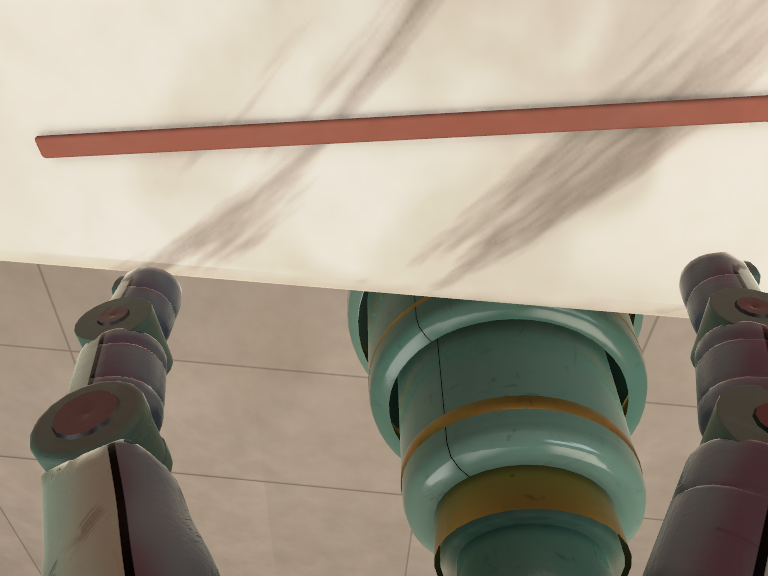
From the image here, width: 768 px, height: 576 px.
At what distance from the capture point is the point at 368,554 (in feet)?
5.508

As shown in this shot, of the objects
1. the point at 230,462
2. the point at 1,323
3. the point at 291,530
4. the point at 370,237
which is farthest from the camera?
the point at 291,530

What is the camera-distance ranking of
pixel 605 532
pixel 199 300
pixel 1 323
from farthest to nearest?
pixel 1 323, pixel 199 300, pixel 605 532

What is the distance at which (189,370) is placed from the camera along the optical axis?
4.182ft

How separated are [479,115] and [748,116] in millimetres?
82

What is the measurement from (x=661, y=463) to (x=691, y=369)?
12.91 inches

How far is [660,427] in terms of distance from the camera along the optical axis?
126.4 centimetres

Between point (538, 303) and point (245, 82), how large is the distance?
0.451ft

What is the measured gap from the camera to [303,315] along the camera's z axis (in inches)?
45.41

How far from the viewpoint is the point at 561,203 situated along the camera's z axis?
0.182 m

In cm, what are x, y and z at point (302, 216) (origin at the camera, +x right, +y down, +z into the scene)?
(-3.1, -2.7, 19.2)

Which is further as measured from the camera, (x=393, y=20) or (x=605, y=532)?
(x=605, y=532)

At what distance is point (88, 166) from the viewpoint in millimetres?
187

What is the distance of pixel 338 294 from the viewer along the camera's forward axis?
3.657 feet

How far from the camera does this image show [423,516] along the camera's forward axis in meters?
0.353

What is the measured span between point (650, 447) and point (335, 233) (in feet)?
4.528

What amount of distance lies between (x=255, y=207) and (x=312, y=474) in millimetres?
1405

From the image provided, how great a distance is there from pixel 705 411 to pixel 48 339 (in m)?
1.472

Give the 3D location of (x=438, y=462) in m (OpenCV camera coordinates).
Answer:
(0.035, 0.112, 0.327)

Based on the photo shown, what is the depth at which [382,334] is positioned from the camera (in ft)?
1.424

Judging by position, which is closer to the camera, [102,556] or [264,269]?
[102,556]

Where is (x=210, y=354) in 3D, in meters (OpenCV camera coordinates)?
(-0.420, 0.161, 1.240)

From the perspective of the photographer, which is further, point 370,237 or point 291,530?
point 291,530
